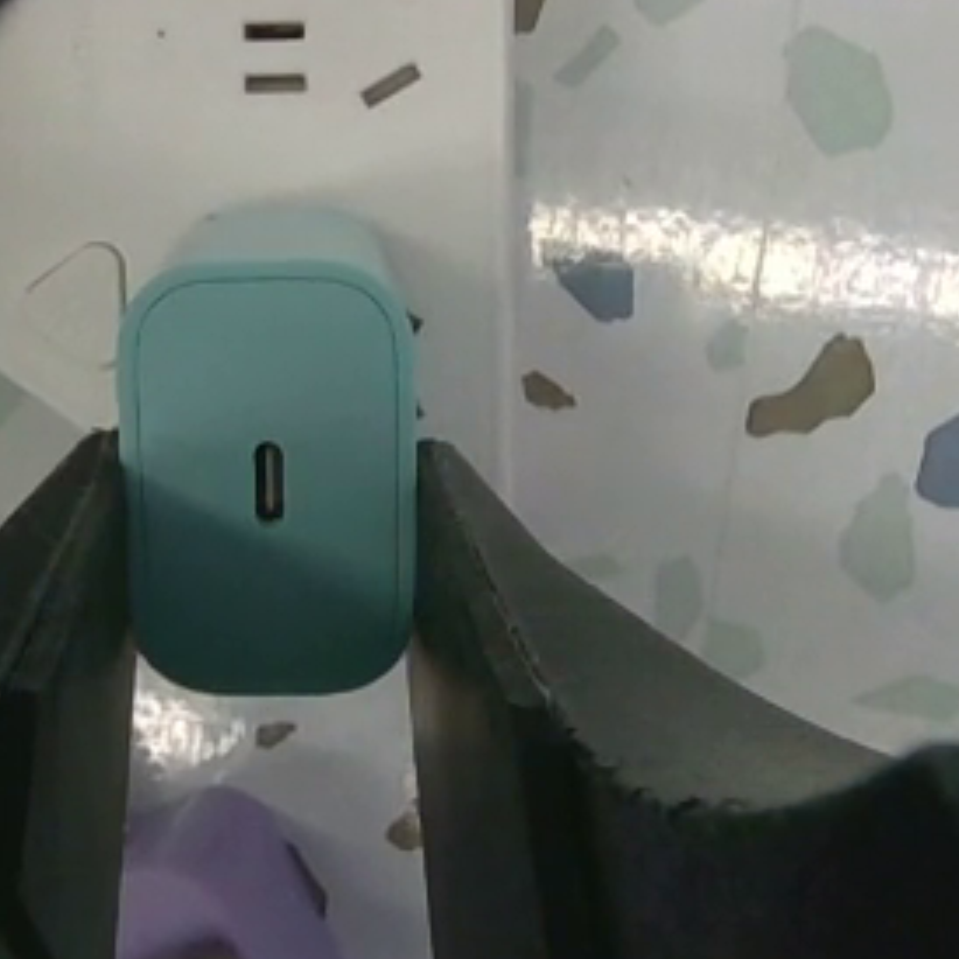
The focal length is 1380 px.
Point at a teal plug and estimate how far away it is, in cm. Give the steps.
Location: (260, 572)
Endpoints: (120, 451), (414, 451)
Size in pixels = 414 - 120 = 294 px
True size ~ 2.7 cm
Distance = focal length * true size / size in pixels = 1380 * 2.7 / 294 = 12.7 cm
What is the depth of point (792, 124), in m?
0.194
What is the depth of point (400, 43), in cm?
16.6
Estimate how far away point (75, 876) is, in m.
0.103
